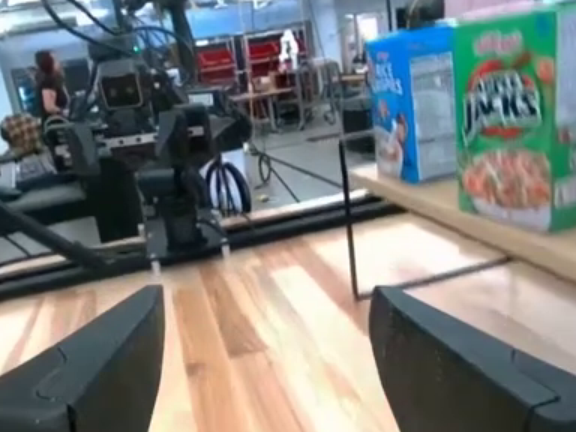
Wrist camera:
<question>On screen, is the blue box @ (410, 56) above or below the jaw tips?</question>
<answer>above</answer>
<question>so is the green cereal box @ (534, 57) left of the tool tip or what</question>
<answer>no</answer>
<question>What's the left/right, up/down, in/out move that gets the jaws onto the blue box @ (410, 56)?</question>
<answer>right by 5.3 inches, then up by 1.9 inches, then forward by 12.1 inches</answer>
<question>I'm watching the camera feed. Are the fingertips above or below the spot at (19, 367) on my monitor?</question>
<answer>above</answer>
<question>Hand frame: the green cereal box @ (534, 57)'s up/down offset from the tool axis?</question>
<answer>up by 2.0 inches</answer>
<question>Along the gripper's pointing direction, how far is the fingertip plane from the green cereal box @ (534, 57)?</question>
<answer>approximately 6.6 inches</answer>
